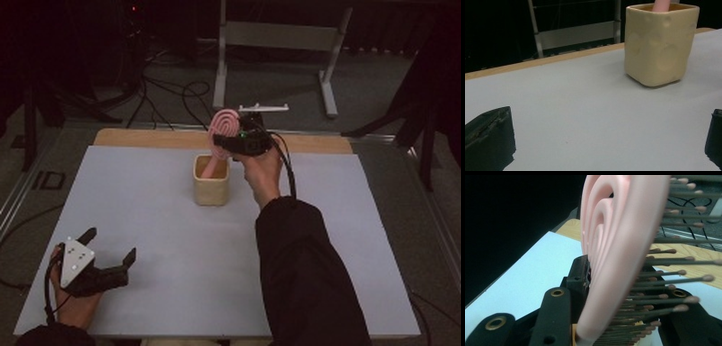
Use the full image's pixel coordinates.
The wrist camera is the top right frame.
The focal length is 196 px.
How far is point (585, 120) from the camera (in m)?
0.254
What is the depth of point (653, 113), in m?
0.257
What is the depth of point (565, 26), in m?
1.718
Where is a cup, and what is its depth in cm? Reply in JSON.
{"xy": [660, 44], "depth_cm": 26.5}
